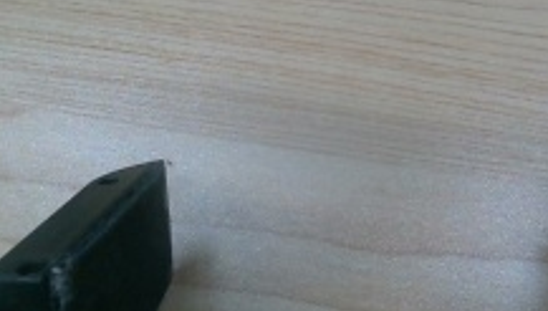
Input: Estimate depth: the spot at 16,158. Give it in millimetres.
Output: 121 mm.
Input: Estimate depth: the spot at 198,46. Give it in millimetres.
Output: 132 mm.
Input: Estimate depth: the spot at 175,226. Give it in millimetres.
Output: 110 mm.
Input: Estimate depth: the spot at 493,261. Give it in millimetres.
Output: 100 mm.
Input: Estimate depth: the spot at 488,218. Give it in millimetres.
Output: 104 mm.
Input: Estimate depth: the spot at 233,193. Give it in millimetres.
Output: 112 mm.
